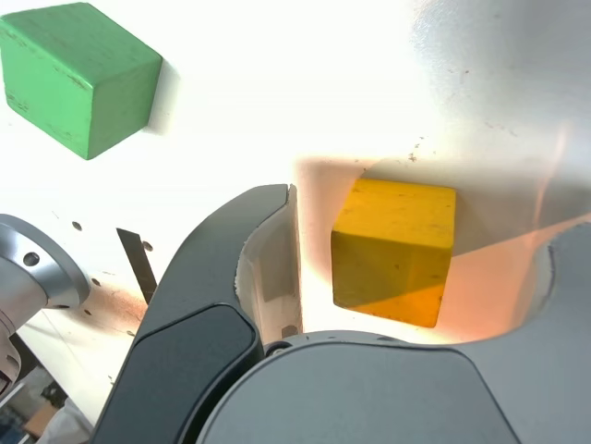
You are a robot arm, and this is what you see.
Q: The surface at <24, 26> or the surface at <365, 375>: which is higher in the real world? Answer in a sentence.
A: It's the surface at <365, 375>.
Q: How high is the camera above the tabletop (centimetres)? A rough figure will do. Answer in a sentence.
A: It's 13 cm up.
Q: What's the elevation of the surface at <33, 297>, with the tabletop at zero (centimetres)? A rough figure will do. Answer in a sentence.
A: It's 3 cm up.
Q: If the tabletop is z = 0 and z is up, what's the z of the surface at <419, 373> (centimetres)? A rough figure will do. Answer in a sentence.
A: Its height is 10 cm.
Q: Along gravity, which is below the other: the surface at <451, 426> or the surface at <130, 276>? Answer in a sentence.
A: It's the surface at <130, 276>.
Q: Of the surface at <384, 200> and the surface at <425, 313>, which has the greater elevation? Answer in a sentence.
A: The surface at <425, 313> is higher.
